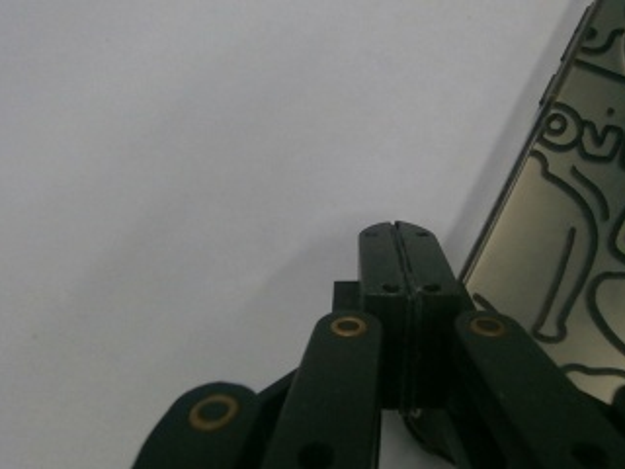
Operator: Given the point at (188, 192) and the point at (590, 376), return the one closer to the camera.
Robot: point at (590, 376)
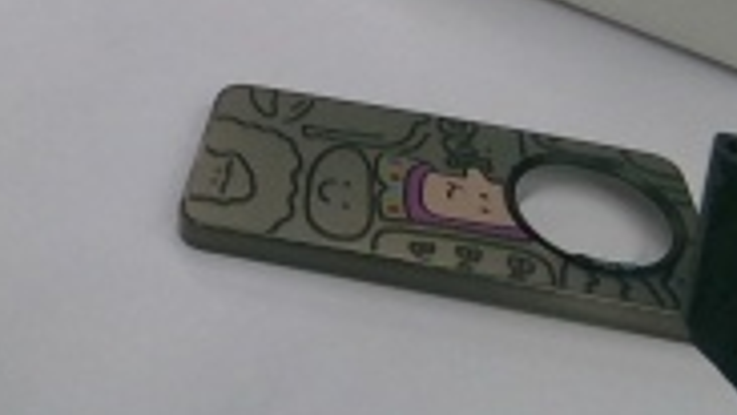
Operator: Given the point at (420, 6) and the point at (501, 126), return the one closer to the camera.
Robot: point at (501, 126)
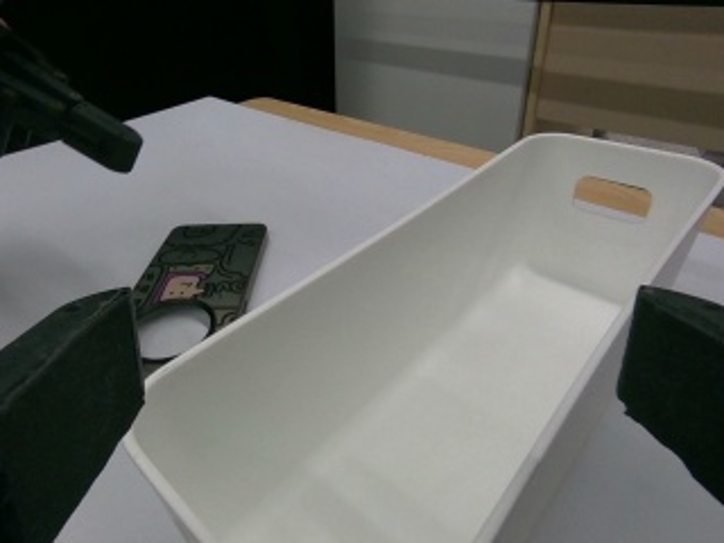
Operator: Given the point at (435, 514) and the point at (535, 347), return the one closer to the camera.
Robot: point at (435, 514)
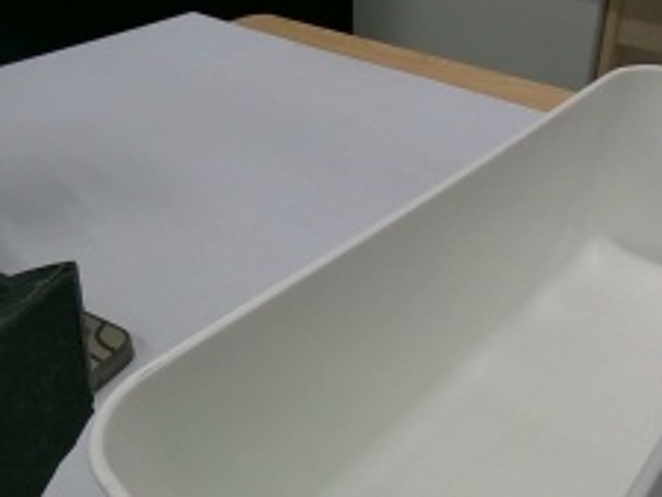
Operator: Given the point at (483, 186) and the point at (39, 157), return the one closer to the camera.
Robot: point at (483, 186)
